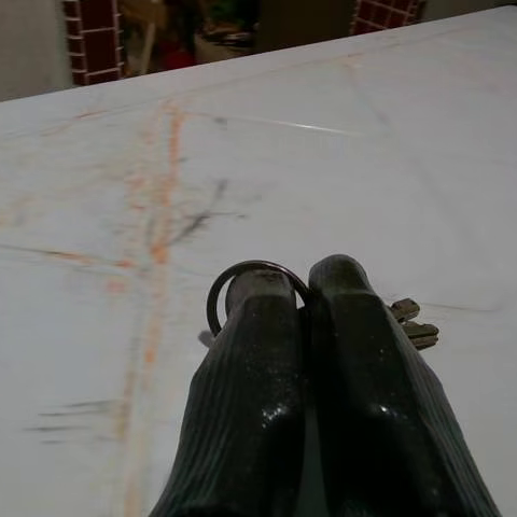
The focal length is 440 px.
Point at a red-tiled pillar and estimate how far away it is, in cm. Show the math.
Pixel: (93, 27)
Edge pixels: (66, 43), (119, 38)
Apparent size = sqrt((119 - 66)**2 + (43 - 38)**2) = 53 px
True size ~ 6.5 cm
Depth = focal length * true size / apparent size = 440 * 6.5 / 53 = 54.0 cm
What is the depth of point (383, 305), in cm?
8.1
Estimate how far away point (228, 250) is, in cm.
14.0
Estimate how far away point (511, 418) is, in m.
0.11
